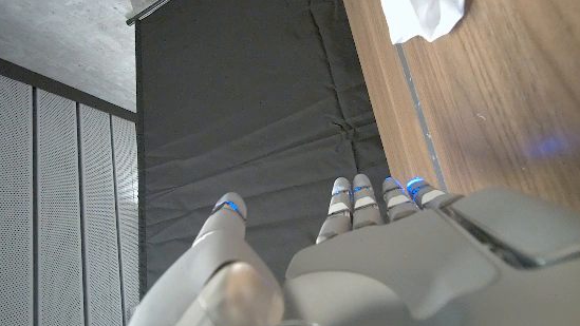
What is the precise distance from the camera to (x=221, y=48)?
0.85 meters

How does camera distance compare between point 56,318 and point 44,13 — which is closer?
point 44,13

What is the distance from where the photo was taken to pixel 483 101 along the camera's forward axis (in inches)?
5.80

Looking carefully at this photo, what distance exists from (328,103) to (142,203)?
72.8cm

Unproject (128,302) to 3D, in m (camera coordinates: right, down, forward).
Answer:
(-0.955, 0.763, 1.434)

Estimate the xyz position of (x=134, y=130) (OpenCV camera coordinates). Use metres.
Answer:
(-1.139, -0.220, 1.796)

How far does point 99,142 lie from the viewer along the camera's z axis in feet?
5.02

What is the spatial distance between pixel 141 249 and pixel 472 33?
39.07 inches

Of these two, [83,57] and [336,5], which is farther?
[83,57]

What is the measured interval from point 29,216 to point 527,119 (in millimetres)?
1672

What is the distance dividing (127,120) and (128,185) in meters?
0.44

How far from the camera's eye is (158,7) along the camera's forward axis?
3.348 ft

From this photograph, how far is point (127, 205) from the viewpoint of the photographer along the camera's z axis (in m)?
1.60

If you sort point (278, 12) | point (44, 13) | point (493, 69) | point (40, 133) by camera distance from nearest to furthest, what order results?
point (493, 69) < point (278, 12) < point (44, 13) < point (40, 133)

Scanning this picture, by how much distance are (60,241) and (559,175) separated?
171.2 cm

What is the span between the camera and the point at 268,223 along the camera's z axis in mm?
697

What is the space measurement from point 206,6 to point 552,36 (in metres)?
1.04

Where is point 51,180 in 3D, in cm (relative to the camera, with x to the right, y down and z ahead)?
(-119.9, 8.5, 124.8)

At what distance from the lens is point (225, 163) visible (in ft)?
2.54

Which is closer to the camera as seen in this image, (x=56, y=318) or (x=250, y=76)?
(x=250, y=76)

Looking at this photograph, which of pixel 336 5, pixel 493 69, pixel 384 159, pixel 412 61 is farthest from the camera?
pixel 336 5

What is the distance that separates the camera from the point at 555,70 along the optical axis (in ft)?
0.31

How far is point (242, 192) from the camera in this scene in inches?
29.09
